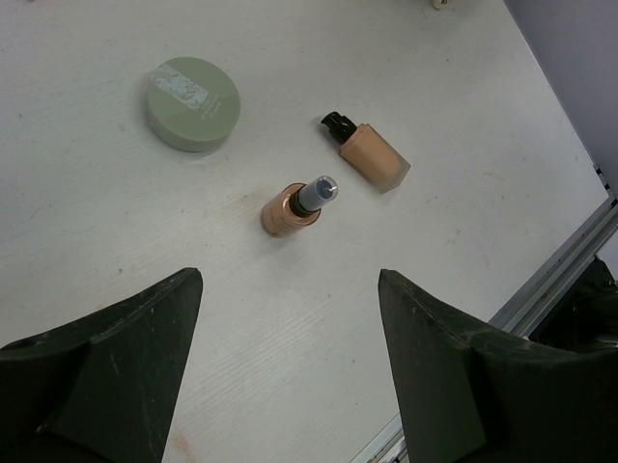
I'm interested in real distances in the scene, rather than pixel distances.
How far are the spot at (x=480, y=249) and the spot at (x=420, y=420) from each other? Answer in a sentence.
Measured in 3D, the distance from the spot at (x=480, y=249) to the spot at (x=420, y=420) is 40.4cm.
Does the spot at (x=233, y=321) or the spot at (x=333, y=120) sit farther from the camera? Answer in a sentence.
Of the spot at (x=233, y=321) and the spot at (x=333, y=120), the one sitting further away is the spot at (x=333, y=120).
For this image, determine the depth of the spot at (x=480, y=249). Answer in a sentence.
Along the camera's viewing axis, the spot at (x=480, y=249) is 45.5cm out.
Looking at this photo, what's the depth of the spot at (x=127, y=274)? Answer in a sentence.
The spot at (x=127, y=274) sits 29.2cm from the camera.
